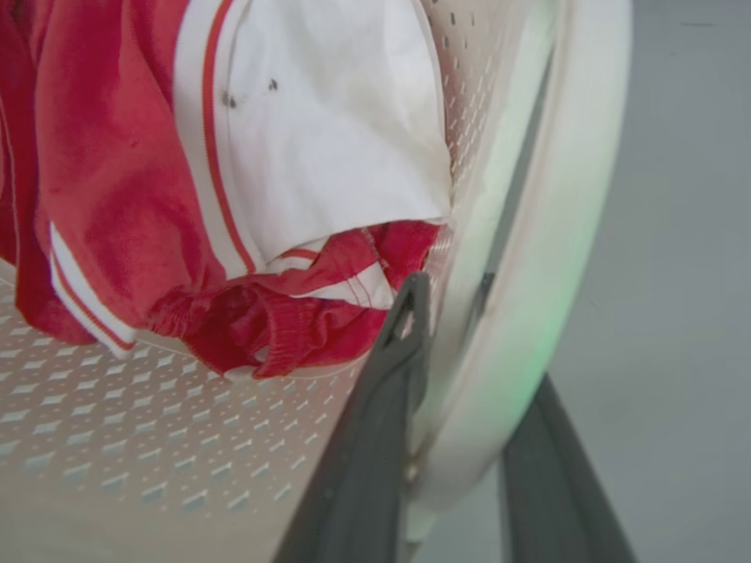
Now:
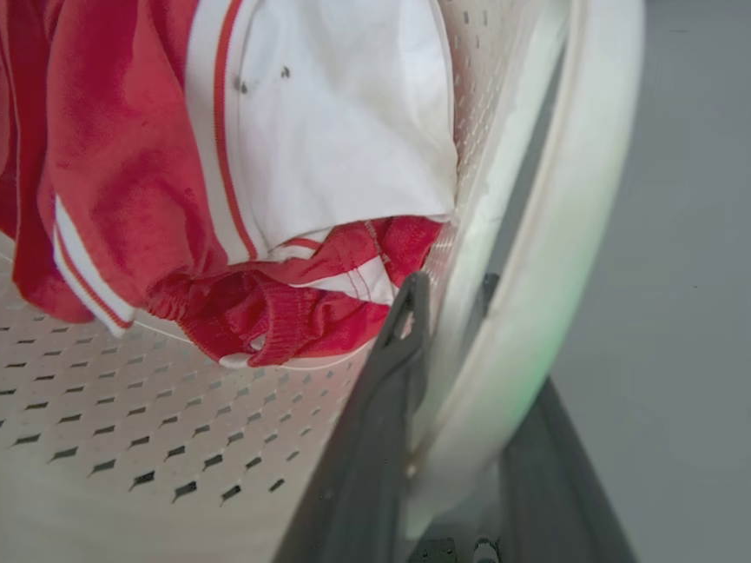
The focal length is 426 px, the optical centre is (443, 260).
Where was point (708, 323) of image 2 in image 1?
[697, 436]
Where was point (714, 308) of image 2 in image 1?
[704, 417]
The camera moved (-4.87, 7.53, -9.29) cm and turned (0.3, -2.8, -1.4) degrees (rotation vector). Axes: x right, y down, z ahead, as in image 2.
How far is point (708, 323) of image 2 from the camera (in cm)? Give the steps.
Same point in image 1: (697, 436)
Lens distortion: small
With the camera's turn undone = (697, 436) rotated by (-0.3, 2.8, 1.4) degrees = (722, 451)
Disparity in y = 451 - 323 = 128 px
Pixels from centre = 451 - 260 = 191 px
Depth = (focal length * move down - pixels from centre * move ahead) / disparity = (426 * 7.53 - 191 * (-9.29)) / 128 = (3207.78 - (-1774.39)) / 128 = 4982.17 / 128 = 38.9 cm
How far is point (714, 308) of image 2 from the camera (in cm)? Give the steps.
Same point in image 1: (704, 417)
Lens distortion: small
With the camera's turn undone = (704, 417) rotated by (-0.3, 2.8, 1.4) degrees = (730, 431)
Disparity in y = 431 - 308 = 123 px
Pixels from centre = 431 - 260 = 171 px
Depth = (focal length * move down - pixels from centre * move ahead) / disparity = (426 * 7.53 - 171 * (-9.29)) / 123 = (3207.78 - (-1588.59)) / 123 = 4796.37 / 123 = 39.0 cm
